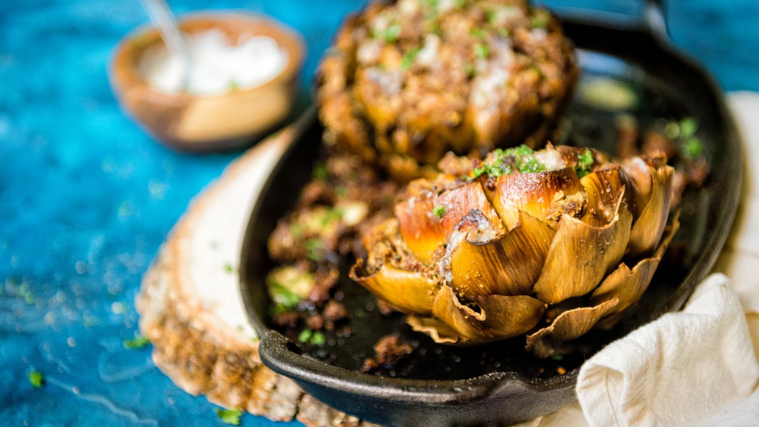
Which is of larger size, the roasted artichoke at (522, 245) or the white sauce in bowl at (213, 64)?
The roasted artichoke
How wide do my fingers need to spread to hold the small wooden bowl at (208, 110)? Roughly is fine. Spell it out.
Eighty-one millimetres
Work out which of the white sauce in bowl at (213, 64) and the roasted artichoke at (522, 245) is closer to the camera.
The roasted artichoke
